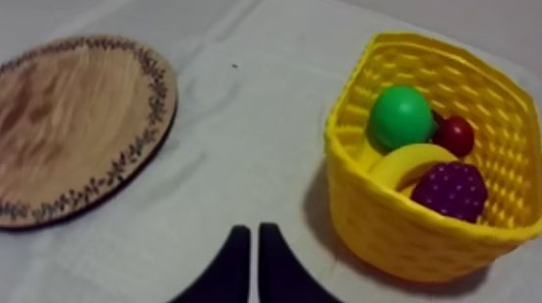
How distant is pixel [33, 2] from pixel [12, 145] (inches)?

The distance is about 14.8 in.

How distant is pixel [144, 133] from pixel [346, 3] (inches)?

The distance is about 16.5 in.

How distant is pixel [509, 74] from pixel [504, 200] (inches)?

The distance is about 13.1 in.

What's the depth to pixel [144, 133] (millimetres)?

356 mm.

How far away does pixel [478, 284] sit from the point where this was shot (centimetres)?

28.3 cm, roughly.

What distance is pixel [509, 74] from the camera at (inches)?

Roughly 20.4 in.

